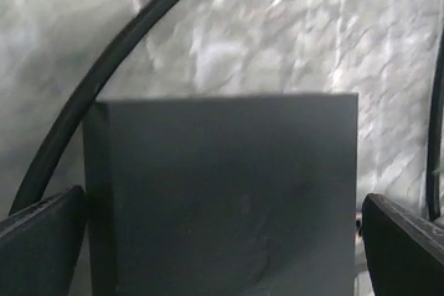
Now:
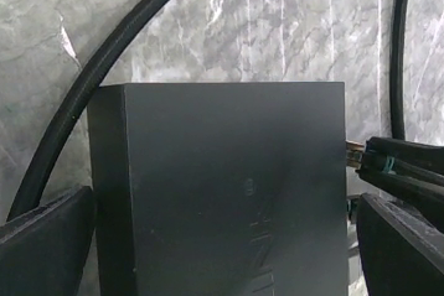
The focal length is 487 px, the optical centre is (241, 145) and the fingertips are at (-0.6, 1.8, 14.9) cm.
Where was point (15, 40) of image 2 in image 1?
out of view
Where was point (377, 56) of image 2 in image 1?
[433, 62]
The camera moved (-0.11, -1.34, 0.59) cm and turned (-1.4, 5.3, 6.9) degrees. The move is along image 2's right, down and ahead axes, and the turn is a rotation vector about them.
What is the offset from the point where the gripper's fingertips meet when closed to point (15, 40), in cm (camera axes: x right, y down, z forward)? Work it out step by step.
Match in image 1: out of view, so can't triangulate
Depth by eye ≈ 13.8 cm
Right of the camera = (x − centre x) × depth ÷ focal length = (15 − 241) × 13.8 ÷ 487 = -6.4 cm
Down from the camera = (y − centre y) × depth ÷ focal length = (40 − 145) × 13.8 ÷ 487 = -3.0 cm
From the fingertips = (right, down, depth) − fingertips = (-6.4, -3.0, 13.8) − (-0.6, 1.8, 14.9) = (-5.8, -4.8, -1.1) cm
Between the fingers? no
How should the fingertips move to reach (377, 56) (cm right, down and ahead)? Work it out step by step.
Match in image 1: (433, 62)
Lens distortion: small
Without the rotation = (433, 62) rotated by (1.4, -5.3, -6.9) degrees = (372, 33)
Disparity in y = 33 − 56 = -23 px
Pixels from centre = 33 − 145 = -112 px
Depth = (focal length × move down − pixels from centre × move ahead) ÷ disparity = (487 × (-1.34) − (-112) × 0.59) ÷ (-23) = (-652.58 − (-66.08)) ÷ (-23) = -586.5 ÷ (-23) = 25.5 cm
Right of the camera = (x − centre x) × depth ÷ focal length = (377 − 241) × 25.5 ÷ 487 = 7.1 cm
Down from the camera = (y − centre y) × depth ÷ focal length = (56 − 145) × 25.5 ÷ 487 = -4.7 cm
From the fingertips = (right, down, depth) − fingertips = (7.1, -4.7, 25.5) − (-0.6, 1.8, 14.9) = (7.7, -6.5, 10.6) cm
Between the fingers? no
